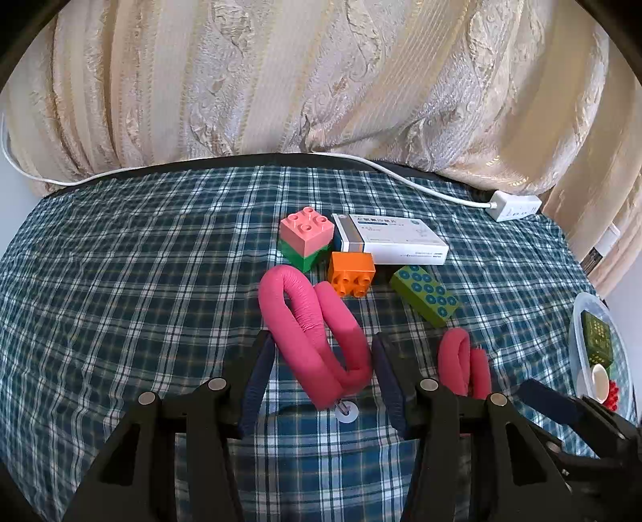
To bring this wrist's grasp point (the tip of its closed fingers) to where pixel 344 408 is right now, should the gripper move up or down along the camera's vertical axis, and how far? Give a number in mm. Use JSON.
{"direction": "down", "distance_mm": 50}

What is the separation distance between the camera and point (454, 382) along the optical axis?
5.12 inches

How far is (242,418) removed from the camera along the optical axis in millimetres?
66

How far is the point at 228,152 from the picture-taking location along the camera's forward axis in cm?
34.2

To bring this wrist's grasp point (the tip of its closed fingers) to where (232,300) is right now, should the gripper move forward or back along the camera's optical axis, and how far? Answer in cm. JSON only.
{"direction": "forward", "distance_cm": 5.1}

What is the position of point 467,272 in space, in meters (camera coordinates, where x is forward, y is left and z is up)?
(0.232, -0.155, 0.000)

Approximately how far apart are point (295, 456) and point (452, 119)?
37.9cm

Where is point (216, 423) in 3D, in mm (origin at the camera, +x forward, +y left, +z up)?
(59, 31, -45)

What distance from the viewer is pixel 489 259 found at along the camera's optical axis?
0.825 ft

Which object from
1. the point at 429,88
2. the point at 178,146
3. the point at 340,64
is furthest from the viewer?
the point at 178,146

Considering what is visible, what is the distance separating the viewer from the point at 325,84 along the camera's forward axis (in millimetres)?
259

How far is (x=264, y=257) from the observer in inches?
8.37

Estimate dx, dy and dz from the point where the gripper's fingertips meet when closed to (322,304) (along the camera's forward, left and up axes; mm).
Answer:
(2, 0, 18)

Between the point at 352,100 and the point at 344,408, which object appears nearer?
the point at 344,408

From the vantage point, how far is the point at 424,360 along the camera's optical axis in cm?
16.5

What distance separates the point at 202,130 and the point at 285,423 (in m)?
0.38

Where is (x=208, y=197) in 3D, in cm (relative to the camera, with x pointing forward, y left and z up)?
(26.6, 13.7, 9.0)

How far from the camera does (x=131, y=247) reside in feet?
0.67

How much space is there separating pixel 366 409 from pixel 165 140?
43.2 centimetres

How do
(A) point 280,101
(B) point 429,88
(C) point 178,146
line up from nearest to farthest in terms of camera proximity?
(B) point 429,88, (A) point 280,101, (C) point 178,146

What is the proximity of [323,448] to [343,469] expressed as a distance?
19 mm

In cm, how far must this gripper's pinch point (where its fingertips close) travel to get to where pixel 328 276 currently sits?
7.1

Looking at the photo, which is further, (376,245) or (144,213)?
(144,213)

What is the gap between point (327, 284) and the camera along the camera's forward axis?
0.14 metres

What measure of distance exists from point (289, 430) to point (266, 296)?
8.2 cm

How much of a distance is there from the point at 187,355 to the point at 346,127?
333 millimetres
